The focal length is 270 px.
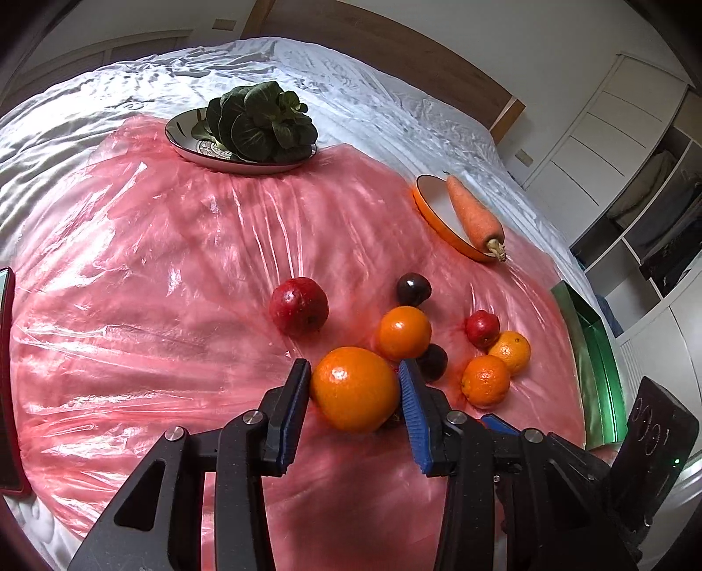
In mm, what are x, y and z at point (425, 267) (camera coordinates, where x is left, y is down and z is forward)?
(-69, -28, 246)

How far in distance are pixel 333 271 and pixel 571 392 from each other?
0.314 meters

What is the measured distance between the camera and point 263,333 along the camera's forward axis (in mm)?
143

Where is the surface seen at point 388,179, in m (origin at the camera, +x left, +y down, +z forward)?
(-0.045, -0.144, 0.308)

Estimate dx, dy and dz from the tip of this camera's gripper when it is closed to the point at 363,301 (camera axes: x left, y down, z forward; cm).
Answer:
(-0.8, -3.2, 5.9)

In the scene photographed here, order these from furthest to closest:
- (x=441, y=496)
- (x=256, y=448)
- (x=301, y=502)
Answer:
(x=441, y=496), (x=301, y=502), (x=256, y=448)

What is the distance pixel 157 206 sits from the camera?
0.468ft

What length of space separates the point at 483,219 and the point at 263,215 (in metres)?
0.267

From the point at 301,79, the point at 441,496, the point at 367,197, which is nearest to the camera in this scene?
the point at 441,496

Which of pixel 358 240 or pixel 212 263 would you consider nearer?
pixel 212 263

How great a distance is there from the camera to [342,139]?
35.3 centimetres

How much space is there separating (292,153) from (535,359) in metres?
0.340

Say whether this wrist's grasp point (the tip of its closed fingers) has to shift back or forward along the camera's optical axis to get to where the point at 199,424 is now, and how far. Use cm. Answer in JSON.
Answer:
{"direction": "back", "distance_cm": 3.1}

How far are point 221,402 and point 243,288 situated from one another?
0.225 feet

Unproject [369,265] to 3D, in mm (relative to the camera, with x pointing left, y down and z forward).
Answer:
(-14, -25, 210)

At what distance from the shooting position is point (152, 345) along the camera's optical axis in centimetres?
10.7

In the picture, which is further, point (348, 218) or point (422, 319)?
point (348, 218)

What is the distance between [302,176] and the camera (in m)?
0.242

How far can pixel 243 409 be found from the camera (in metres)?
0.113

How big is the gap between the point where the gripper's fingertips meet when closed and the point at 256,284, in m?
0.077

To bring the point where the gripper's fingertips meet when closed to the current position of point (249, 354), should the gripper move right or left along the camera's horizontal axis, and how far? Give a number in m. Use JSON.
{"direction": "left", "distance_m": 0.053}

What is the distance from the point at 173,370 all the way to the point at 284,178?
196mm

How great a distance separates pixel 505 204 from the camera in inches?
24.07

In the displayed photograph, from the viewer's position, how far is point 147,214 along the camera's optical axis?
5.35 inches

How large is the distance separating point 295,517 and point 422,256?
233 mm

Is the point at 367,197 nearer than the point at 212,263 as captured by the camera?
No

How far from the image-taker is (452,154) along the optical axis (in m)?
0.721
